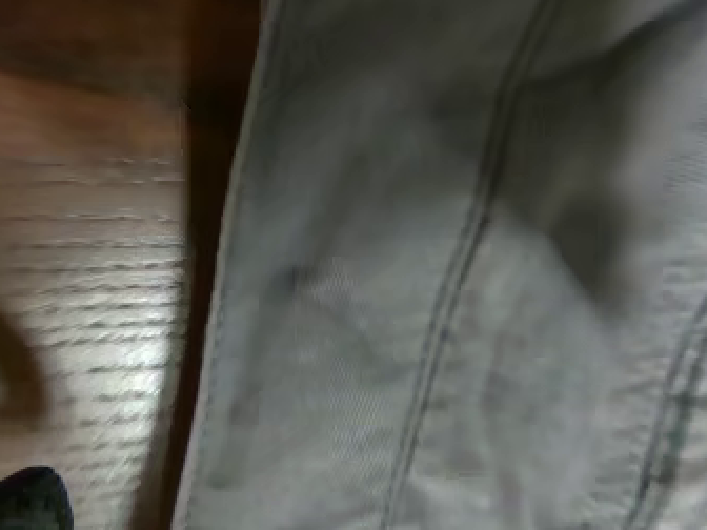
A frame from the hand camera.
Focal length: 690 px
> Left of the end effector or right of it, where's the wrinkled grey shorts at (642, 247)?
Right.
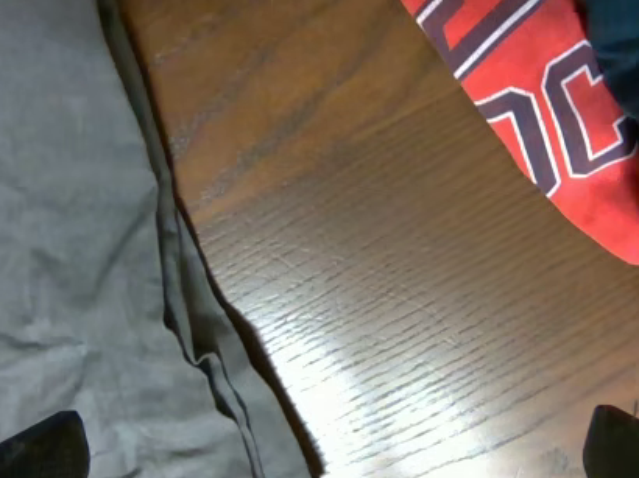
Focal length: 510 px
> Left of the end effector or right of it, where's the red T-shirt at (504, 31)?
Right.
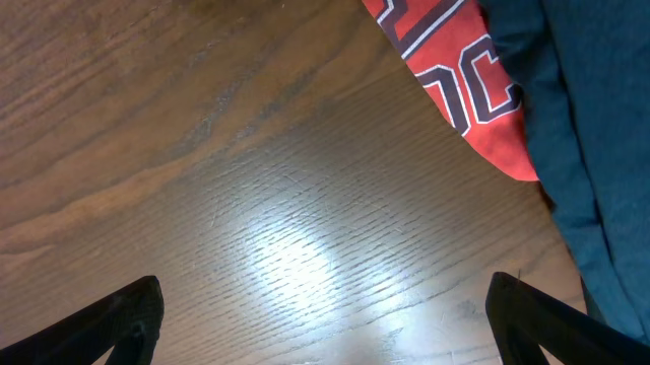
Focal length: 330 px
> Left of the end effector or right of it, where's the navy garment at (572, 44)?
Right.
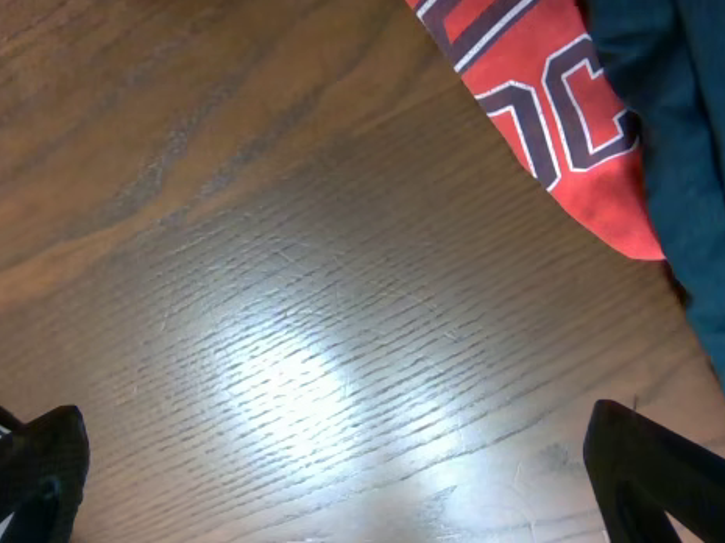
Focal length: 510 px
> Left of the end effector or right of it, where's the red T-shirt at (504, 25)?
Right.
